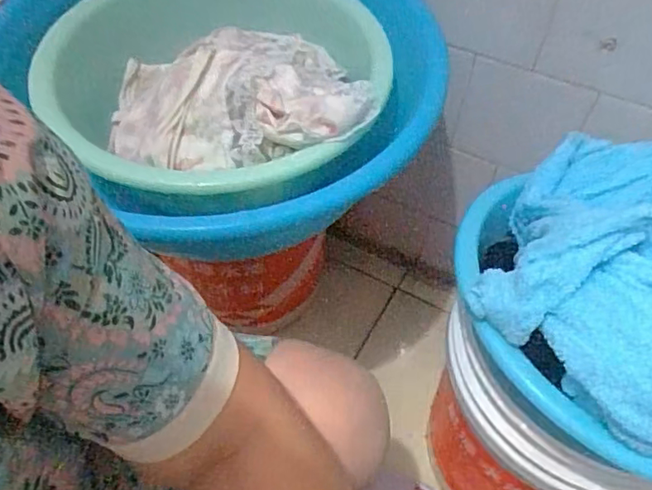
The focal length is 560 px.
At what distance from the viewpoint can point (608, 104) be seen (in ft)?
2.24

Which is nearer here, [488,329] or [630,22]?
[488,329]

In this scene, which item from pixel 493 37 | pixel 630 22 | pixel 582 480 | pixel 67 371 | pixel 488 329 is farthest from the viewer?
pixel 493 37

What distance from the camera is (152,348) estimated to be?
268mm

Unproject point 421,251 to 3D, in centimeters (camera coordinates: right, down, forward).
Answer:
(17.2, 1.1, 100.3)

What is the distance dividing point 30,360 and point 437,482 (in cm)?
70.9

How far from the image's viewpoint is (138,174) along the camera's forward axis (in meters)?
0.48

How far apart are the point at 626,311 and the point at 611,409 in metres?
0.07

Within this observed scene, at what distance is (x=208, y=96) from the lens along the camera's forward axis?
1.696 ft

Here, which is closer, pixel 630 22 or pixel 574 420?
pixel 574 420

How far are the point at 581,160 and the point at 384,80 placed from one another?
22.3 cm

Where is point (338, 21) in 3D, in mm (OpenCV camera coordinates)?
(15, -258, 643)

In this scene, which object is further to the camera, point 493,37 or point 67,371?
point 493,37

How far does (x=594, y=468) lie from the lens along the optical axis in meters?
0.48

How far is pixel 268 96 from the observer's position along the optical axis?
0.51 m

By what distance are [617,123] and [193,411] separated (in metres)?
0.63

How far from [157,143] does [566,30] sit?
1.566ft

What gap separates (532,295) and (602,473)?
0.633 ft

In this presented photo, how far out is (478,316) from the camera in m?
0.45

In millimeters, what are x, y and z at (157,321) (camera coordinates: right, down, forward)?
(-82, 37, 272)

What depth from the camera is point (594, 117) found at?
2.291 ft

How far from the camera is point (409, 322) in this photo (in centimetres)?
102.0

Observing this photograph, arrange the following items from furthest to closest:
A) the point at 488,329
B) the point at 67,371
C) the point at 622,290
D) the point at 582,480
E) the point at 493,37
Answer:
the point at 493,37
the point at 582,480
the point at 488,329
the point at 622,290
the point at 67,371
